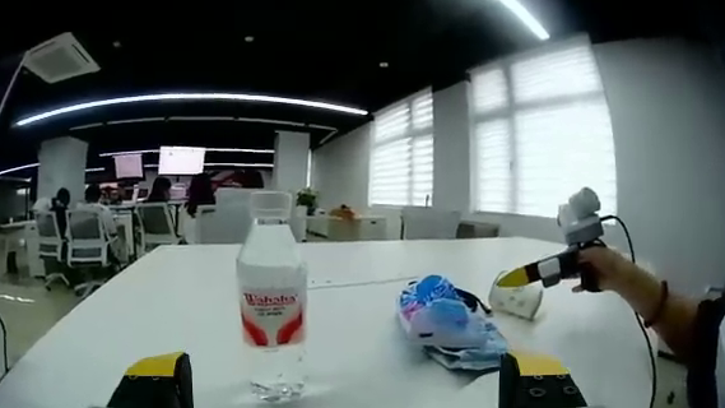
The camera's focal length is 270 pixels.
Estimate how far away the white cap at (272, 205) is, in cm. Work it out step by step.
Real size ≈ 3.0 cm
Opposite edges: (250, 205), (291, 205)
Size in pixels = 291 − 250 = 41 px
Depth = focal length × real size / size in pixels = 270 × 3.0 / 41 = 19.8 cm
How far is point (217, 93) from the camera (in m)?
3.741
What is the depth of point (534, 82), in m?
2.055
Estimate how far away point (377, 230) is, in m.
3.639
